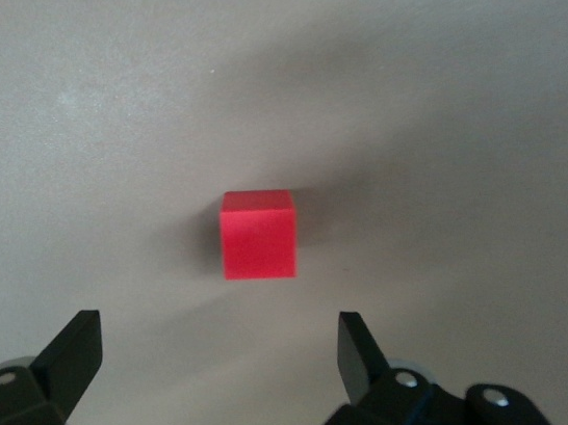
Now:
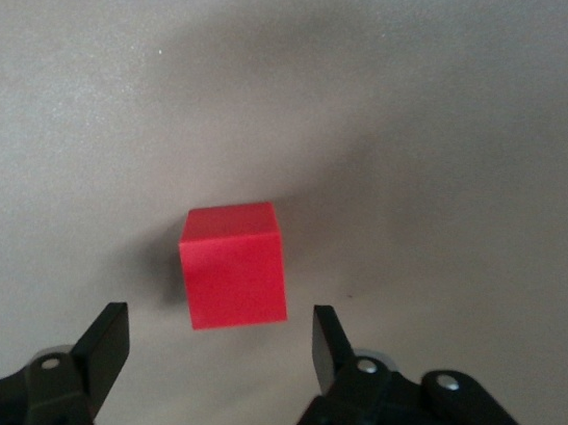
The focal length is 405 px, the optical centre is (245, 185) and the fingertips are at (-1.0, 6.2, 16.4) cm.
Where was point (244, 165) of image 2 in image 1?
[270, 160]
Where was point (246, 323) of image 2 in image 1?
[265, 277]
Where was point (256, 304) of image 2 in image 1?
[274, 263]
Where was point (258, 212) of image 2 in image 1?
[278, 195]
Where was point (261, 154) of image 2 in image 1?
[283, 152]
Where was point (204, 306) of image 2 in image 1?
[235, 261]
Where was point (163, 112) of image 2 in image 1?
[211, 116]
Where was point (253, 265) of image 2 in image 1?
[273, 233]
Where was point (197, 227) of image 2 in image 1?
[232, 202]
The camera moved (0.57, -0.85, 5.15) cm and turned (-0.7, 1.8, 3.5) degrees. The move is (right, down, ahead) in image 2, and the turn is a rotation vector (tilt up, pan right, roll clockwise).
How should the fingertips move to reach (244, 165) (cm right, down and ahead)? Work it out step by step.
Match in image 1: (270, 160)
Lens distortion: small, but the point shifts too little to triangulate reliably
Estimated depth ≈ 17.0 cm
Right of the camera = (x - centre x) × depth / focal length = (244 - 245) × 17.0 / 405 = 0.0 cm
Down from the camera = (y - centre y) × depth / focal length = (165 - 185) × 17.0 / 405 = -0.8 cm
From the fingertips = (right, down, depth) - fingertips = (0.0, -0.8, 17.0) - (-1.0, 6.2, 16.4) = (1.0, -7.0, 0.6) cm
Between the fingers? no
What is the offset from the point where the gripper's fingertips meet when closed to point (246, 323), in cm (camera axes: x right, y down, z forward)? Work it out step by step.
Match in image 1: (265, 277)
Lens distortion: small
Corrected for the turn = (265, 277) rotated by (0.7, -1.8, -3.5) degrees = (258, 271)
Shift in y = 271 - 323 = -52 px
Pixels from centre = 271 - 185 = 86 px
Depth = (focal length × move down - pixels from centre × move ahead) / shift = (405 × (-0.85) - 86 × 5.15) / (-52) = (-344.25 - 442.9) / (-52) = -787.15 / (-52) = 15.1 cm
Right of the camera = (x - centre x) × depth / focal length = (246 - 245) × 15.1 / 405 = 0.0 cm
Down from the camera = (y - centre y) × depth / focal length = (323 - 185) × 15.1 / 405 = 5.1 cm
From the fingertips = (right, down, depth) - fingertips = (0.0, 5.1, 15.1) - (-1.0, 6.2, 16.4) = (1.0, -1.1, -1.3) cm
Between the fingers? maybe
